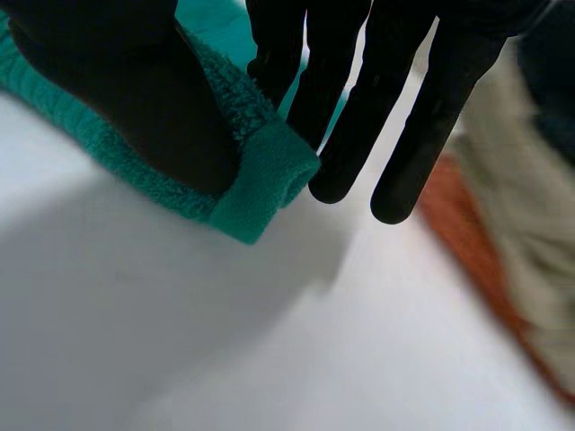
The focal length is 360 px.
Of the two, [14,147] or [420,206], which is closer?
[14,147]

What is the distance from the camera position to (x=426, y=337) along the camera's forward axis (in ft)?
0.591

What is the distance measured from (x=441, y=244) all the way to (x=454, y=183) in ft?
0.166

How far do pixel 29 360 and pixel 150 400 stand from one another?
3.2cm

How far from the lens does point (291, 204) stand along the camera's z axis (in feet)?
0.591

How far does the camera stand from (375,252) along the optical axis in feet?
0.648

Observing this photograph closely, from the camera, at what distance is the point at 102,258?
111 mm

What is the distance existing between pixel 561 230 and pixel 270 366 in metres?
0.156

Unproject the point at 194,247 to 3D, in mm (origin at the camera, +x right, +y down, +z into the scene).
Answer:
(-34, 13, 133)

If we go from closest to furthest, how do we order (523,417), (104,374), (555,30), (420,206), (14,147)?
(104,374) < (14,147) < (555,30) < (523,417) < (420,206)

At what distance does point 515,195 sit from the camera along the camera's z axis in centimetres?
17.9

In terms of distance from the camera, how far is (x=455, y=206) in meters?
0.217

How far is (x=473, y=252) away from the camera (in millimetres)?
216

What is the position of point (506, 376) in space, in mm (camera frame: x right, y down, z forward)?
(127, 94, 201)

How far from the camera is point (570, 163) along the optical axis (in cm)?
16.4

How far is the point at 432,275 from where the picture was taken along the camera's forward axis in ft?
0.716

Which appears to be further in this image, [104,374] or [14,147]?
[14,147]

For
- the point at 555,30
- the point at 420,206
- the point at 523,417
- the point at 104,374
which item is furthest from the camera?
the point at 420,206

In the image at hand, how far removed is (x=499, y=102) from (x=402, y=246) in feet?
0.307

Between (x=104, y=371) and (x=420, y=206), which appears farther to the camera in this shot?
(x=420, y=206)

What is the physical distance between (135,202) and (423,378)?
0.147 meters

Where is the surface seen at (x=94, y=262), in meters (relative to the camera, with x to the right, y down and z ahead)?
(-0.059, 0.016, 0.109)

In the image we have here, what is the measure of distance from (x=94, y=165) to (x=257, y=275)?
0.241 ft
